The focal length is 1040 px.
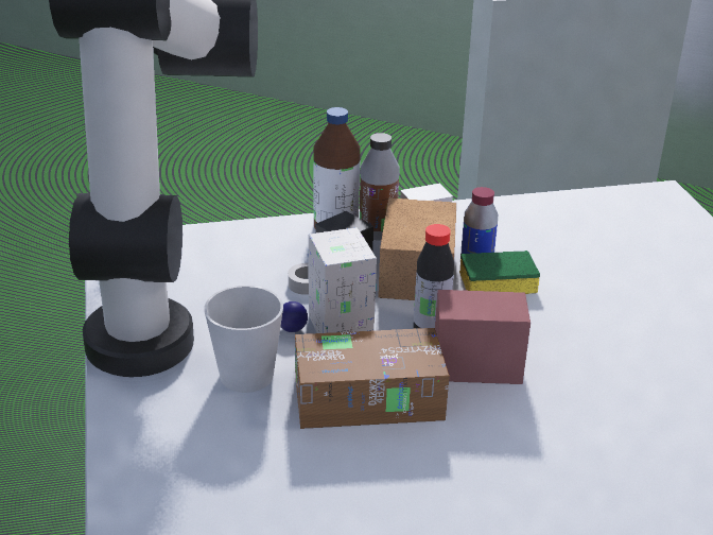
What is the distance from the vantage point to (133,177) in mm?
1155

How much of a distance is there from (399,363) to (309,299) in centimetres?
21.4

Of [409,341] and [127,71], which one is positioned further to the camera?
[409,341]

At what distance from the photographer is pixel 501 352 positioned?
4.029 feet

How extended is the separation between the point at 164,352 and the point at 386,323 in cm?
29.2

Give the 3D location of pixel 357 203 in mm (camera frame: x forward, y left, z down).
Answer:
(1532, -1, -94)

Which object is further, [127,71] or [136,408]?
[136,408]

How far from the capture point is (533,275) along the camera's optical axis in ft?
4.60

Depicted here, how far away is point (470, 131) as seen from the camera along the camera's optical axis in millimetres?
2769

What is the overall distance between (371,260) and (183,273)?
0.32 metres

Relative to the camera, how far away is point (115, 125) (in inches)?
44.46

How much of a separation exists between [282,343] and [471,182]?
5.175 feet

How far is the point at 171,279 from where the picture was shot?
120.2 cm

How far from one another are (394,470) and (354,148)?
53.2cm

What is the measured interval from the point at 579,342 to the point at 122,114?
63.0 centimetres

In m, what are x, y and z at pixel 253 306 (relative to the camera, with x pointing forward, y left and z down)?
(1.248, 0.124, 0.046)

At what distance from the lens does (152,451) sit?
1.14 meters

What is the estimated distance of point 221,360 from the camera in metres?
1.21

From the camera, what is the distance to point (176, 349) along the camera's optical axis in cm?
125.5

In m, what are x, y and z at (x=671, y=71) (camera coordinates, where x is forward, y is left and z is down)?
(2.710, -0.813, -0.506)
